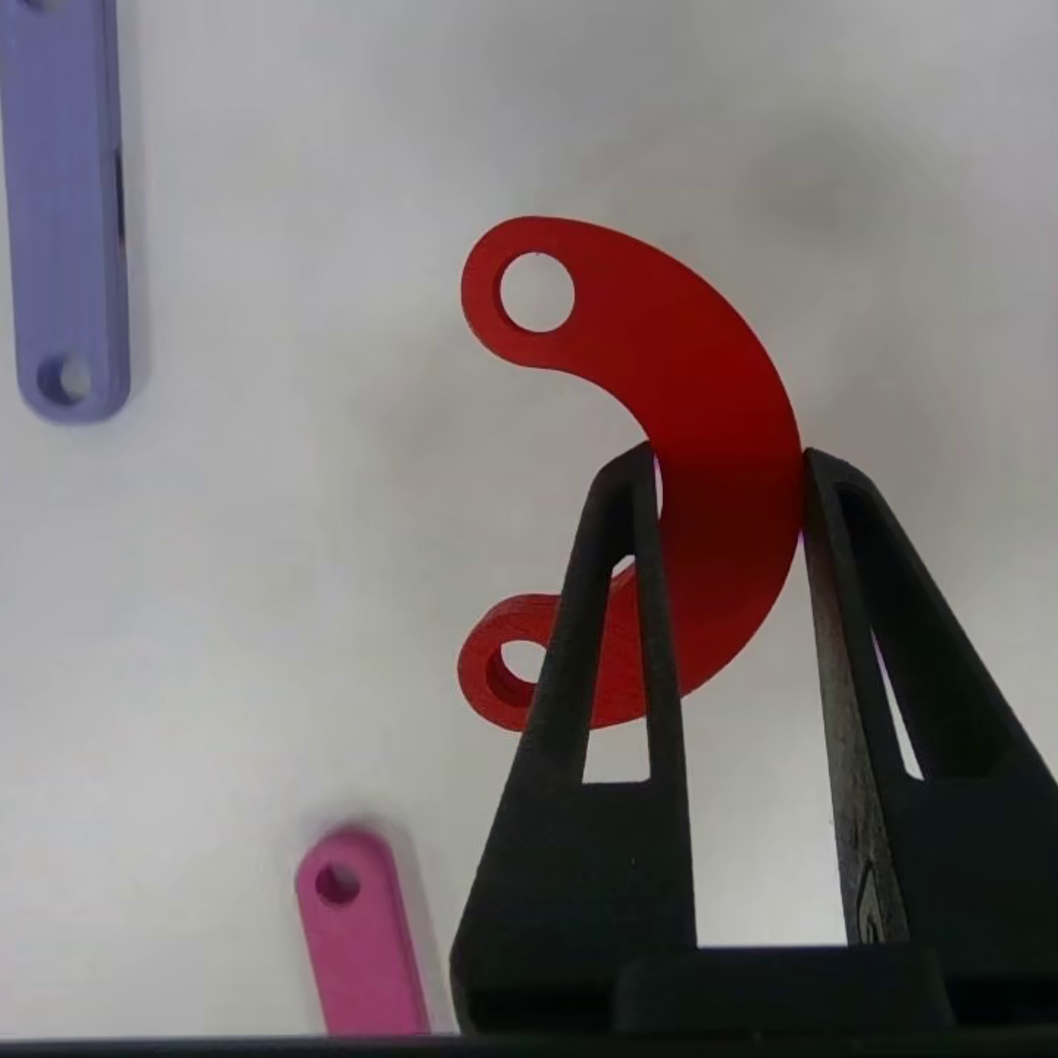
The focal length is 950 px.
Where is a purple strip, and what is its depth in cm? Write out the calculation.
Location: (65, 221)
Endpoints: (7, 213), (123, 208)
Size in pixels = sqrt((123 - 7)**2 + (213 - 208)**2) = 116 px
Real size ~ 2.1 cm
Distance = focal length * real size / size in pixels = 950 * 2.1 / 116 = 17.2 cm
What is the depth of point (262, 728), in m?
0.190
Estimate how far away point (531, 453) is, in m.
0.185
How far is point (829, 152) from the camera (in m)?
0.180
